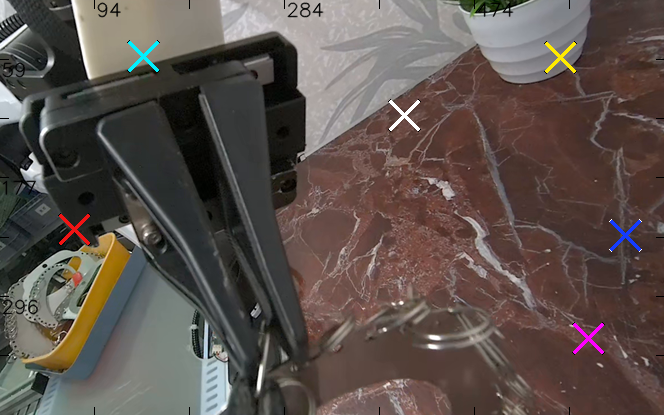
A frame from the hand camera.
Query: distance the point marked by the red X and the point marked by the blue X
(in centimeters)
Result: 42.6
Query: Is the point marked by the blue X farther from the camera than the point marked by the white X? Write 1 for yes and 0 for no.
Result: 0
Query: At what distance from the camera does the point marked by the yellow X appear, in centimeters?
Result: 51.2
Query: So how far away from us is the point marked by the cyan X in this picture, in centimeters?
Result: 11.8
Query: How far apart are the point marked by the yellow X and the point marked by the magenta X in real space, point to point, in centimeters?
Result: 31.7
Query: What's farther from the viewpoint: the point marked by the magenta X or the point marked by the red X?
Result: point marked by the magenta X
